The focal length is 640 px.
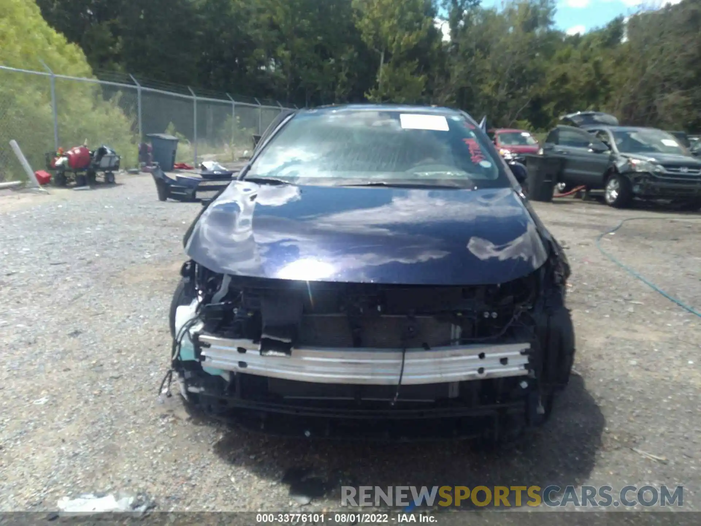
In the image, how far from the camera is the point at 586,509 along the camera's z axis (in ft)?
9.18

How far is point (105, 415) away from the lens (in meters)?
3.49

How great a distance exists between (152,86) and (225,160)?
33.0ft

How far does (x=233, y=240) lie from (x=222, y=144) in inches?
852

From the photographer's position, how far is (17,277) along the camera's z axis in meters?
6.00

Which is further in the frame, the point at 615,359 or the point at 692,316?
the point at 692,316

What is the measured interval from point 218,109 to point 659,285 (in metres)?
19.5

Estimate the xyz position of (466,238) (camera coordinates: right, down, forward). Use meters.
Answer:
(0.55, -0.12, 3.02)

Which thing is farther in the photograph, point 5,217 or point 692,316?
point 5,217

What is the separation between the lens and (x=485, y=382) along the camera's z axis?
9.39 ft

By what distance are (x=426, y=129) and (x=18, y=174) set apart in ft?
35.7

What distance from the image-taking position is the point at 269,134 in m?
4.56

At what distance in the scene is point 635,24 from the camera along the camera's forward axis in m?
32.1

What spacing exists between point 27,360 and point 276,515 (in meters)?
2.34

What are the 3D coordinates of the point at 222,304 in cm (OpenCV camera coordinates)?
(-58, 19, 291)

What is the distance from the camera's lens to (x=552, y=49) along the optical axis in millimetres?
50344

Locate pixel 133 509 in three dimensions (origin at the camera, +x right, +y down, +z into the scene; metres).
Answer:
(-0.92, 1.05, 2.72)

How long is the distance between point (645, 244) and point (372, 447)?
7.09m

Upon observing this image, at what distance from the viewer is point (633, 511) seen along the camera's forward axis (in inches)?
110

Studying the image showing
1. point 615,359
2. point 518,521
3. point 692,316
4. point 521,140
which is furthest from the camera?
point 521,140

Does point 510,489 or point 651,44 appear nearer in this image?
point 510,489

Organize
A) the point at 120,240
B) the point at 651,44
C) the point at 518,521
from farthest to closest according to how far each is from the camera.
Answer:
the point at 651,44
the point at 120,240
the point at 518,521

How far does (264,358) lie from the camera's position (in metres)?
2.72
